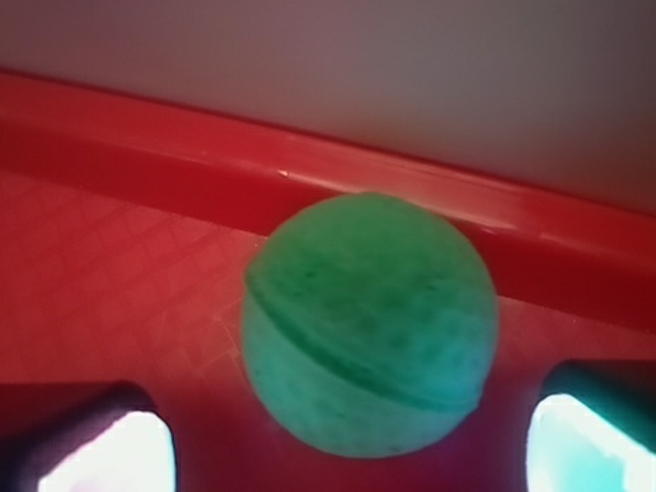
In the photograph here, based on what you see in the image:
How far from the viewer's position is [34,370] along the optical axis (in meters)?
0.100

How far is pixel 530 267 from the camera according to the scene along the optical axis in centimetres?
9.1

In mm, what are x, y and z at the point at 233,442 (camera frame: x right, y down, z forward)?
(-20, 41, 95)

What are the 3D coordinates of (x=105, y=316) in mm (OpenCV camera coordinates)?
(-50, 16, 102)

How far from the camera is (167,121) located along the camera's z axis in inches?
3.79

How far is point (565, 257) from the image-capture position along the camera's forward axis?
0.284 ft

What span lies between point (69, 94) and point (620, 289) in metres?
0.123

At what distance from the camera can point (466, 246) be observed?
0.082m

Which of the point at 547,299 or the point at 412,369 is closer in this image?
the point at 412,369

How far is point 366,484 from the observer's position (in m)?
0.092

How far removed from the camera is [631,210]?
86 millimetres

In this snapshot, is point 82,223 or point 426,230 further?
point 82,223

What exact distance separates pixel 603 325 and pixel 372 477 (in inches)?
2.28

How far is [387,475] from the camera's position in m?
0.092

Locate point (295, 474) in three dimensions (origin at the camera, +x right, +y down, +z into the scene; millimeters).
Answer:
(-7, 47, 93)

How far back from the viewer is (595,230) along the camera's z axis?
0.279 ft

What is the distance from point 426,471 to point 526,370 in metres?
0.029

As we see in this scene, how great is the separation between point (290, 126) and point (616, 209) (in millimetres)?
66

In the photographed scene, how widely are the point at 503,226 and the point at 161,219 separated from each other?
74 mm

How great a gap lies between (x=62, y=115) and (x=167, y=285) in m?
0.044
